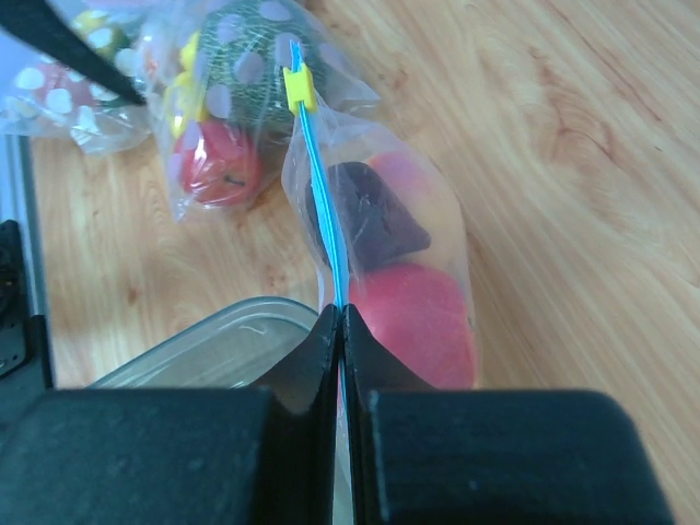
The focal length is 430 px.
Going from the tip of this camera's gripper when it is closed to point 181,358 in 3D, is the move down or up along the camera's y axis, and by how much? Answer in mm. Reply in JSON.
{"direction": "down", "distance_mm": 54}

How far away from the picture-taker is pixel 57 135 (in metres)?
0.484

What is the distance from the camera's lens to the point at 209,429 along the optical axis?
3.3cm

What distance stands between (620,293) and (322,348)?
275mm

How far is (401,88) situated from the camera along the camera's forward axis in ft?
1.329

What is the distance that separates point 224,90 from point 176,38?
9.3 centimetres

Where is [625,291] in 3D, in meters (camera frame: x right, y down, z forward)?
(0.196, 0.022, 0.294)

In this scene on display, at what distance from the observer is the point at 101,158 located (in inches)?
20.75

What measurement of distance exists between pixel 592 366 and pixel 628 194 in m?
0.131

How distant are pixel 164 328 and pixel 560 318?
35.5 centimetres

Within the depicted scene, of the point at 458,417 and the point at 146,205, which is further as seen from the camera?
the point at 146,205

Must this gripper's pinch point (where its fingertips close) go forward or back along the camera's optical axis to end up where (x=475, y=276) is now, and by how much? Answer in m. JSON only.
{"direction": "forward", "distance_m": 0.182}

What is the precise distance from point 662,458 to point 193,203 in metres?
0.394

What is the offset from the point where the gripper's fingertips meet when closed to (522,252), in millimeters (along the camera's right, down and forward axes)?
(137, -27, 176)

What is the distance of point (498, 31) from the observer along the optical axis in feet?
1.269

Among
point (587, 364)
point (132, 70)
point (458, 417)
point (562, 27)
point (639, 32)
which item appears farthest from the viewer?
point (132, 70)

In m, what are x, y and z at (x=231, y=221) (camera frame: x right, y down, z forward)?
(-0.115, -0.040, 0.428)

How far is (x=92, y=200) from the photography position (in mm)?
510

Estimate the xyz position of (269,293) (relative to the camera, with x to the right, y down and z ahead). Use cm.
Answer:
(-6.9, 3.0, 39.0)

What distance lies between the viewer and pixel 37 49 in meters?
0.167

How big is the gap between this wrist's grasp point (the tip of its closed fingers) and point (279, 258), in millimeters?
256

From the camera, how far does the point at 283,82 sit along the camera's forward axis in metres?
0.340

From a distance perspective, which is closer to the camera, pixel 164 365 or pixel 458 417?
pixel 458 417

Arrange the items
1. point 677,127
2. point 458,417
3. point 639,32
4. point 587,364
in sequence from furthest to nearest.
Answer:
point 639,32 → point 677,127 → point 587,364 → point 458,417

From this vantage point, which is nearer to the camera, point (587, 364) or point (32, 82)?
point (587, 364)

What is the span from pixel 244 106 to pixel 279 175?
87 millimetres

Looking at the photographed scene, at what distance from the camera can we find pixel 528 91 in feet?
1.182
